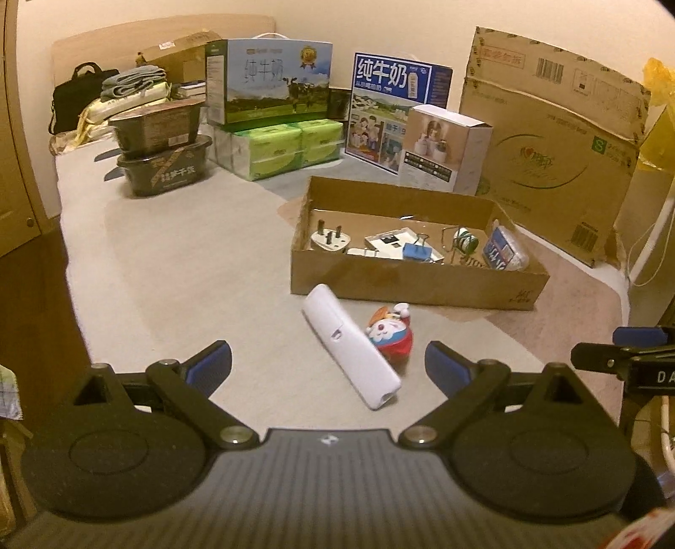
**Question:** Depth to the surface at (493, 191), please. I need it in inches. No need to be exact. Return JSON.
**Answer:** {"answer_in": 24}

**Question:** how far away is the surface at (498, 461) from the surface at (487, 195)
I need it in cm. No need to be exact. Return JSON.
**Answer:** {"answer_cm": 68}

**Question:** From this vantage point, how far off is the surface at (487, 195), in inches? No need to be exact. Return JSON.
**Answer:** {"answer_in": 24}

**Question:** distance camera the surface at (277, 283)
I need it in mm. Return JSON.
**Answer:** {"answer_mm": 387}

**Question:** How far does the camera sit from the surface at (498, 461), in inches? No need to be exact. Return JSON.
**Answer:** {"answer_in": 2}

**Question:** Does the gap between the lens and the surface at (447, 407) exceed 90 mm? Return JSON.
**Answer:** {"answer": false}

